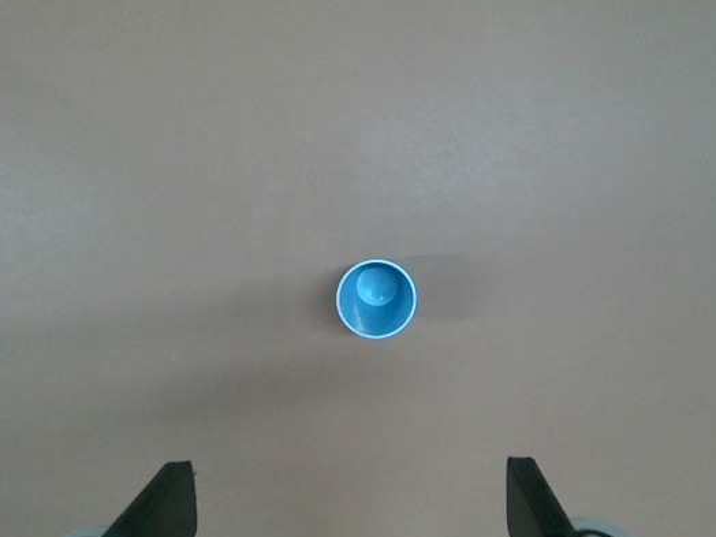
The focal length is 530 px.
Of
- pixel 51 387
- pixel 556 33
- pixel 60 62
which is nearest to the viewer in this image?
pixel 556 33

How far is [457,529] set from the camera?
2.108ft

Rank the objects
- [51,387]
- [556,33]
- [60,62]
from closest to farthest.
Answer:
[556,33], [60,62], [51,387]

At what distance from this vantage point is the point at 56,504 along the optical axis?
26.47 inches

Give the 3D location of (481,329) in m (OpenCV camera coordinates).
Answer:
(0.146, 0.072, 0.614)

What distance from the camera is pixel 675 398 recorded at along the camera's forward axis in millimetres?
607

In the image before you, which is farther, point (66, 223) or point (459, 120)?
point (66, 223)

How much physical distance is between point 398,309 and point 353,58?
11.15 inches

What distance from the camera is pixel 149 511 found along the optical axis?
0.407 feet

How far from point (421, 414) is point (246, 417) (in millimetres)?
211

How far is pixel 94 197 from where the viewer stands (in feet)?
2.055

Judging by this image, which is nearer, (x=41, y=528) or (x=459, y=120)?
(x=459, y=120)

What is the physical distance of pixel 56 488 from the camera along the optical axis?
670mm

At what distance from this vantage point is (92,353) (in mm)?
648

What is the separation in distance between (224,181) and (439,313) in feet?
0.954

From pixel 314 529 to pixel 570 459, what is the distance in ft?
1.070

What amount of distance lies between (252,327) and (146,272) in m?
0.139

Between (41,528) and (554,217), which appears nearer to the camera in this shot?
(554,217)

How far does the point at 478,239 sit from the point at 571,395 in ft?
0.716

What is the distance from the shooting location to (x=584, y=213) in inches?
23.29

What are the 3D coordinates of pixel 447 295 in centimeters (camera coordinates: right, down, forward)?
(10.5, 3.2, 61.3)

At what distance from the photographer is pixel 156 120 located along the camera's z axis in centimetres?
61.2

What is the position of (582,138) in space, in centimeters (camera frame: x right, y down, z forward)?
(25.3, -14.6, 58.3)
